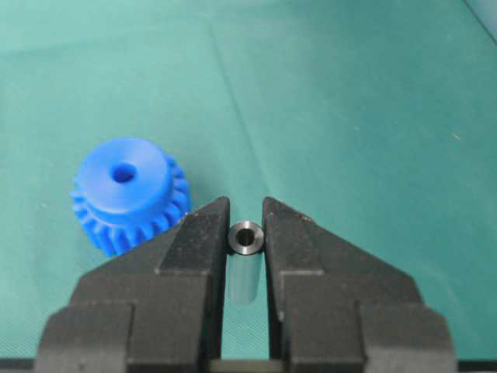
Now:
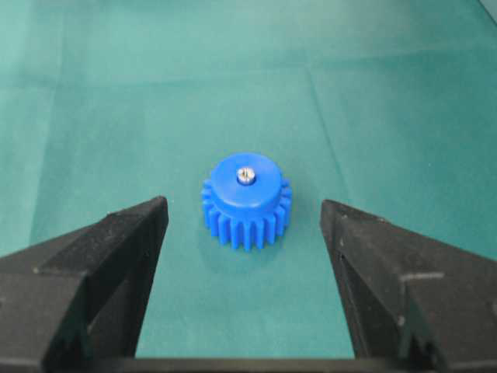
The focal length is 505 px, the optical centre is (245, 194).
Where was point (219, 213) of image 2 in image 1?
[94, 221]
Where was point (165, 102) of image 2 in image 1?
[33, 76]
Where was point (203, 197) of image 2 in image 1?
[73, 201]
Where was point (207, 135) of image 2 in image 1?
[87, 115]
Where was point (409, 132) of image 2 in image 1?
[332, 90]
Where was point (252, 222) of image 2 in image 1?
[138, 228]
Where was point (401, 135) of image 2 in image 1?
[323, 94]
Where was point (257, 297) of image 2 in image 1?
hidden
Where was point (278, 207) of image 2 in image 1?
[169, 205]
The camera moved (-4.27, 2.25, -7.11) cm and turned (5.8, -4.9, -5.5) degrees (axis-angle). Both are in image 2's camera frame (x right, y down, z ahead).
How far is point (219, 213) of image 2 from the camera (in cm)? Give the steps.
Match in image 1: (94, 221)
Lens distortion: small
With the camera's turn undone = (94, 221) rotated by (-5.8, 4.9, 5.5) degrees = (135, 259)
Shift in x = 135 − 219 = -84 px
Pixels from centre = 135 − 245 = -110 px
Depth = (focal length × move right − pixels from centre × move ahead) / shift = (505 × (-4.27) − (-110) × (-7.11)) / (-84) = (-2156.35 − 782.1) / (-84) = -2938.45 / (-84) = 35.0 cm
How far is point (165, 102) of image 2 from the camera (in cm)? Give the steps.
Match in image 1: (33, 76)
Lens distortion: small
With the camera's turn undone = (33, 76) rotated by (-5.8, 4.9, 5.5) degrees = (95, 115)
Shift in x = 95 − 165 = -70 px
Pixels from centre = 95 − 245 = -150 px
Depth = (focal length × move right − pixels from centre × move ahead) / shift = (505 × (-4.27) − (-150) × (-7.11)) / (-70) = (-2156.35 − 1066.5) / (-70) = -3222.85 / (-70) = 46.0 cm
